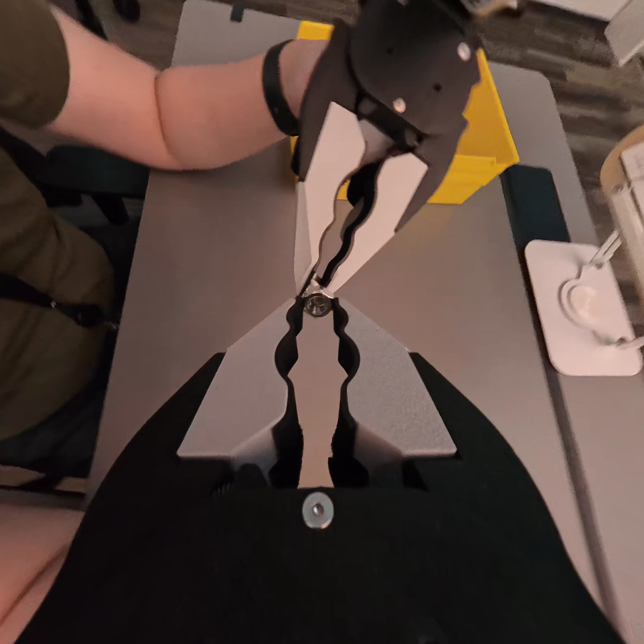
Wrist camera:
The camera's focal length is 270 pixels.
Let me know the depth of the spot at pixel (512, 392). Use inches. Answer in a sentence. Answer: Measured from the camera, the spot at pixel (512, 392) is 15.0 inches away.
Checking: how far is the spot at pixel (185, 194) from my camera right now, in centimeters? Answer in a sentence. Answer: The distance from the camera to the spot at pixel (185, 194) is 38.0 centimeters.
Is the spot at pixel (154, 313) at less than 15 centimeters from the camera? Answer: No
